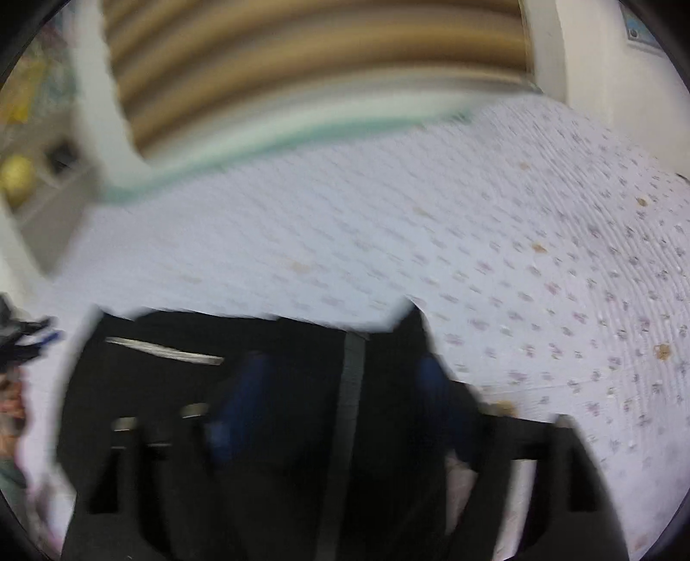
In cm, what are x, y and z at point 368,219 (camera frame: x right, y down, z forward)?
(3.9, -12.1, 42.9)

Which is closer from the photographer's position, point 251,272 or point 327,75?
point 251,272

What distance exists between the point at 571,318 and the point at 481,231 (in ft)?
0.60

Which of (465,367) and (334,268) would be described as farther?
(334,268)

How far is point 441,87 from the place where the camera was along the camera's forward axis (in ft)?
1.74

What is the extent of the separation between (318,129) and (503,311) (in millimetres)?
701

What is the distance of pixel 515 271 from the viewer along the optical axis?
0.29 m

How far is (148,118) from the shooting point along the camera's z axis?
1.965ft

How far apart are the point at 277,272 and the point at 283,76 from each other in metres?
0.58

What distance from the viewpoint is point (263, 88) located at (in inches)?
22.18

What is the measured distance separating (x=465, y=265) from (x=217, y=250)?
1.400ft

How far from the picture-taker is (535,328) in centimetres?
23.6

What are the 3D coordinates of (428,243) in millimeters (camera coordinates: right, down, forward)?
(119, -70, 362)

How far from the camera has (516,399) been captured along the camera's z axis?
19.7cm

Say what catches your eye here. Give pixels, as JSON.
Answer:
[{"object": "garment", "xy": [280, 345]}]

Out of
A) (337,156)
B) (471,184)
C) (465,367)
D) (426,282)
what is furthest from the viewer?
(337,156)

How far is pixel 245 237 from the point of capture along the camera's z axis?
472 millimetres

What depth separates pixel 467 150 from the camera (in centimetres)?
49.0
